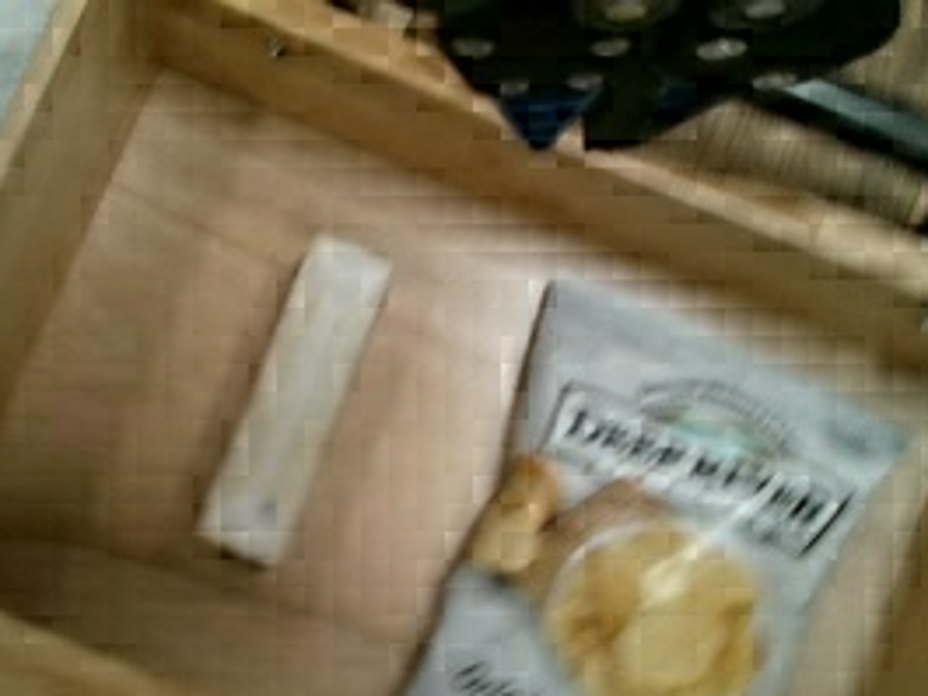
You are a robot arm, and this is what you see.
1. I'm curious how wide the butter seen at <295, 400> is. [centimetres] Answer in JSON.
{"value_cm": 3.0}
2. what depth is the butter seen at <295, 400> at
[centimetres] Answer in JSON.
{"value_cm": 37.8}
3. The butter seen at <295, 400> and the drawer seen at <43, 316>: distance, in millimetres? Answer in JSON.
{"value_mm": 107}
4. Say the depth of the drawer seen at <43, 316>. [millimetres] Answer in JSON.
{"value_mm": 409}
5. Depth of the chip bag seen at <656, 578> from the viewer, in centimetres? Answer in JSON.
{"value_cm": 36.1}
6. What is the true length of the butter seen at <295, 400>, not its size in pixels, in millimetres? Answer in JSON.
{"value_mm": 117}
